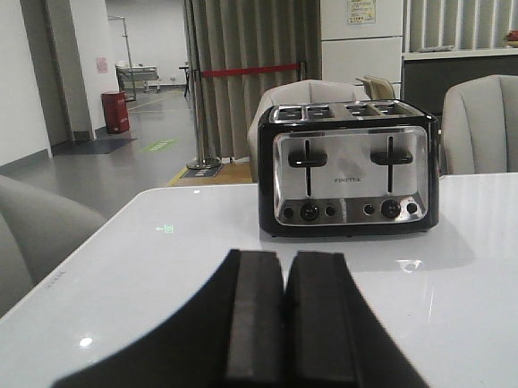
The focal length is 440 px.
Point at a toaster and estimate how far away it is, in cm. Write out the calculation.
Location: (349, 167)
Opposite edges: (258, 170), (437, 166)
Size in pixels = √((437 - 258)² + (170 - 166)²) = 179 px
Actual size ≈ 25.3 cm
Distance = focal length · actual size / size in pixels = 440 · 25.3 / 179 = 62.2 cm
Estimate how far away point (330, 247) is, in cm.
62.8
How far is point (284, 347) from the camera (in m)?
0.08
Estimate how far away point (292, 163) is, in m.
0.61
